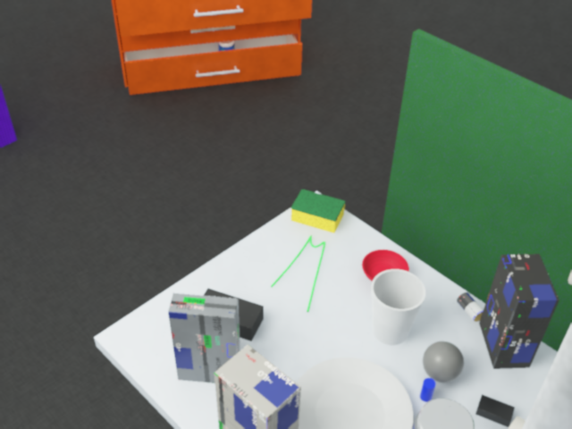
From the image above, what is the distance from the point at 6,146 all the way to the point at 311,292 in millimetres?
1690

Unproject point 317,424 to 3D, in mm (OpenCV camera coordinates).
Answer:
(49, 326, 1112)

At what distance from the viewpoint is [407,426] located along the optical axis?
1.101 metres

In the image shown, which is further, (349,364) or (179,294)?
(349,364)

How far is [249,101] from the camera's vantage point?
2808 mm

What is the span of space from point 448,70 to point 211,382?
0.788 metres

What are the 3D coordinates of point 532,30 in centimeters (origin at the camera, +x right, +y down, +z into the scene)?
(111.7, -83.3, 325.9)

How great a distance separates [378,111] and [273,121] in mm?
414

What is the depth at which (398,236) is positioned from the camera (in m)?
1.850

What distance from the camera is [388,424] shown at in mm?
1114

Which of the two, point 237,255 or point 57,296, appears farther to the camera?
point 57,296

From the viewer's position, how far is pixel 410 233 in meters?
1.808

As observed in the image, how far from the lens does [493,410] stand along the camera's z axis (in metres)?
1.121

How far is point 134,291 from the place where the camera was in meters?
2.094

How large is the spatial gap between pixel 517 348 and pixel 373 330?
239 mm

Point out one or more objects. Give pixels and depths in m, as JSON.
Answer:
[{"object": "bowl", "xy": [382, 263], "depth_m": 1.361}]

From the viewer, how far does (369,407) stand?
113.7 centimetres

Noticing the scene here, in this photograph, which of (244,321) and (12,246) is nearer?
(244,321)
